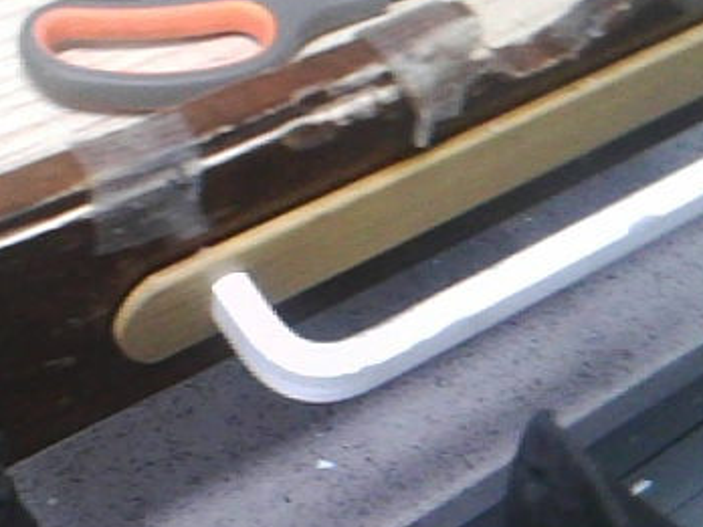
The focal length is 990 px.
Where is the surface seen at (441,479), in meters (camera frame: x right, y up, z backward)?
(0.029, -0.071, -0.330)

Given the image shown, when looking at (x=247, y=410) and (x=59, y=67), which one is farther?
(x=247, y=410)

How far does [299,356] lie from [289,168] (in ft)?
0.112

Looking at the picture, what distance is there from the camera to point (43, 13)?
0.260m

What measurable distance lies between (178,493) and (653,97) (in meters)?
0.187

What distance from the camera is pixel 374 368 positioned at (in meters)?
0.183

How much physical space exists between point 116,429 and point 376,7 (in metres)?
0.162

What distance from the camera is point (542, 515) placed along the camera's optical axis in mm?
108

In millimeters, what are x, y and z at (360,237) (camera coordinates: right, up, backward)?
(2, 5, -204)

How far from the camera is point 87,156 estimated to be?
0.156 m

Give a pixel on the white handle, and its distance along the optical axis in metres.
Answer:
(538, 275), 0.196 metres

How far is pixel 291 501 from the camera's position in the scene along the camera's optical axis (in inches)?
12.57

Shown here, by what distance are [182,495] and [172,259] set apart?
160mm

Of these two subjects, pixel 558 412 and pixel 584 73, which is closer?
pixel 584 73

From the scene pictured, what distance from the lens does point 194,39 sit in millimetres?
273

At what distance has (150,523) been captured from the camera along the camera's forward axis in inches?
12.20

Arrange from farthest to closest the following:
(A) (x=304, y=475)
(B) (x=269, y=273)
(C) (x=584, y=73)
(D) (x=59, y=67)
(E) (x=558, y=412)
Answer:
(E) (x=558, y=412), (A) (x=304, y=475), (D) (x=59, y=67), (C) (x=584, y=73), (B) (x=269, y=273)

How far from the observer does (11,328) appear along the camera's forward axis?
0.166 metres
